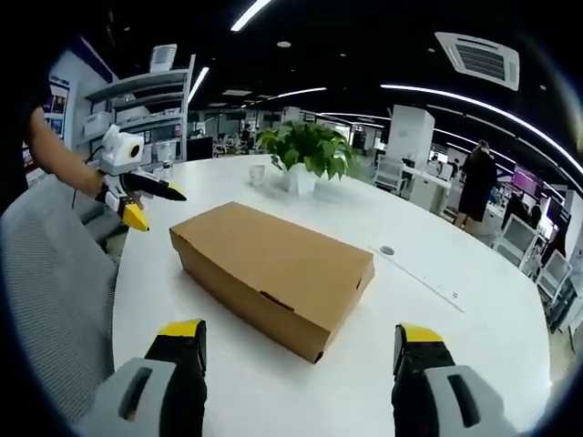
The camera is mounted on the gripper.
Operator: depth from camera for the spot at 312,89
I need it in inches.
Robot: Looks like 170.9 inches.
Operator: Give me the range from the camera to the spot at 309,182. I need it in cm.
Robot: It's roughly 76.4 centimeters from the lens.
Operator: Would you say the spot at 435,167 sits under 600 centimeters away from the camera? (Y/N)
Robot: Y
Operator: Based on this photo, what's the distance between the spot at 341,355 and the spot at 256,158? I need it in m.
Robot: 1.632 meters
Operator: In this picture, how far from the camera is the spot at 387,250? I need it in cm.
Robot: Maybe 46.1 centimeters.
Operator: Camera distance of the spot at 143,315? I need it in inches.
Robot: It's 8.3 inches away.
